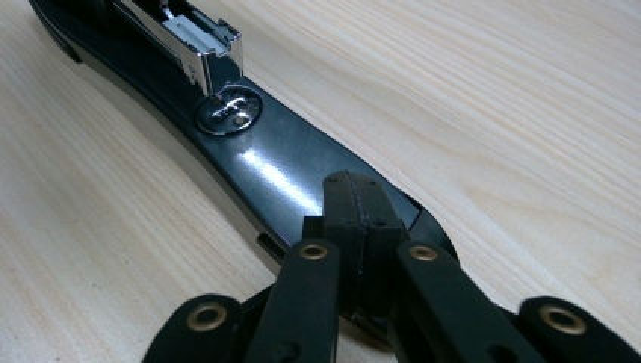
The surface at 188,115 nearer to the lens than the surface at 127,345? no
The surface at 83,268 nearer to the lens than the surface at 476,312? no
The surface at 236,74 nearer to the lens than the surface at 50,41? yes
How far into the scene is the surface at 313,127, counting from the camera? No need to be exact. 14 centimetres
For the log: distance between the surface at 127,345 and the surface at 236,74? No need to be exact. 10 centimetres
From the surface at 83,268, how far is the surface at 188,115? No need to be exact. 7 centimetres
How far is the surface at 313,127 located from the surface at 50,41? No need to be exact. 15 centimetres
